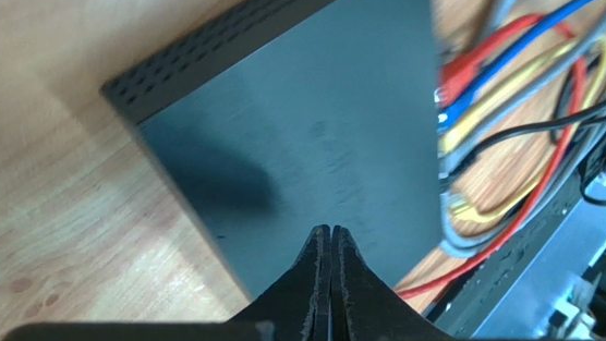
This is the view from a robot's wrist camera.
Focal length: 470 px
Figure out whether pixel <285, 114> or pixel <189, 90> is nearer the camera.
pixel <189, 90>
distance camera pixel <468, 228>
(in centimetres) No need to be exact. Digits only.
34
How far off is pixel <576, 97> from whoever took this picture, in centimetres? No need to be exact. Digits only.
33
What distance is there between pixel <0, 190> and pixel <285, 114>, in centimetres? No need to be exact. Digits only.
7
Any idea how far pixel <41, 154> is from pixel <468, 228>, in centimetres? No need to be exact. Digits only.
29
Distance of pixel <0, 190> from the lens, in centimetres? No need to be exact. Digits only.
12
